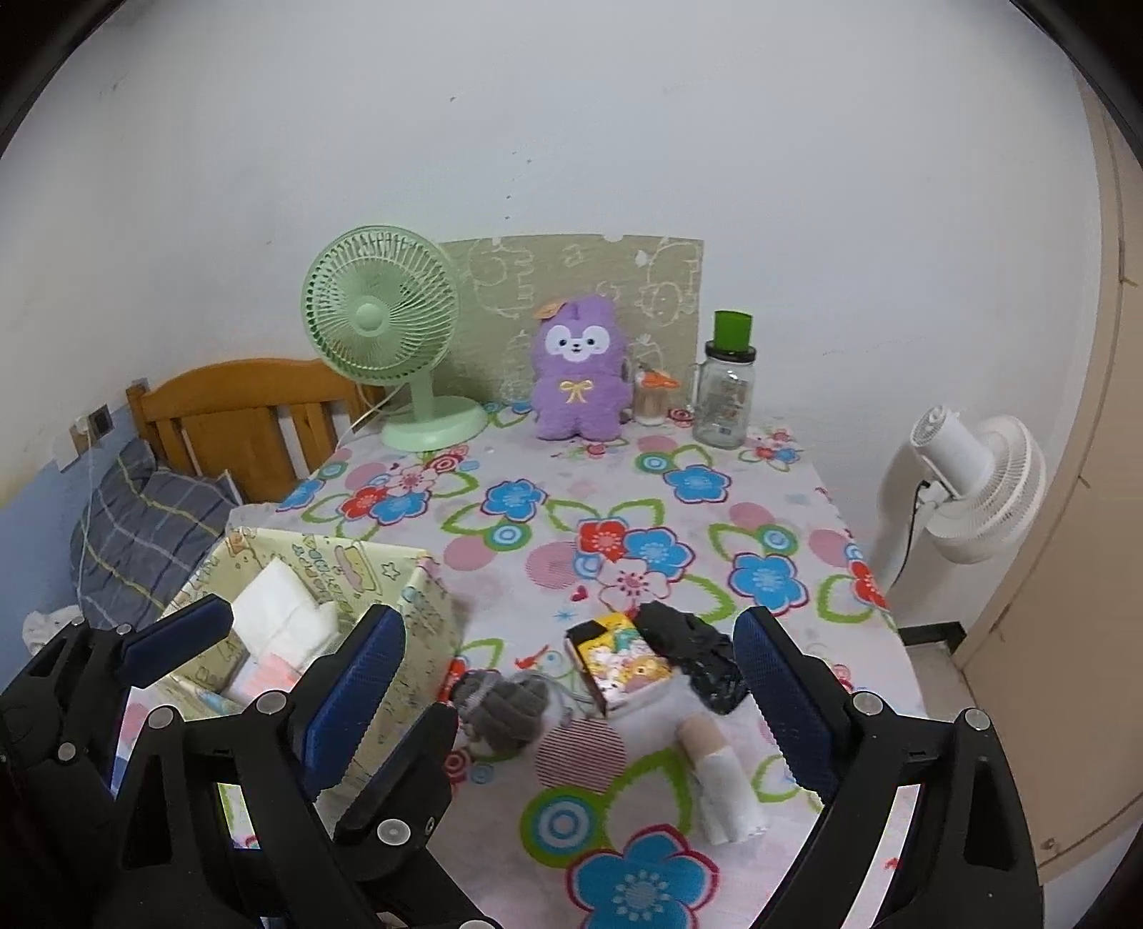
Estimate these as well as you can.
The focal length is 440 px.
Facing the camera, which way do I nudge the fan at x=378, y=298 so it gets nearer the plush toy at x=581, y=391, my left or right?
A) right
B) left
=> B) left
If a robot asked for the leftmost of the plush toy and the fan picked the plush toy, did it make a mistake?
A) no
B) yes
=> B) yes
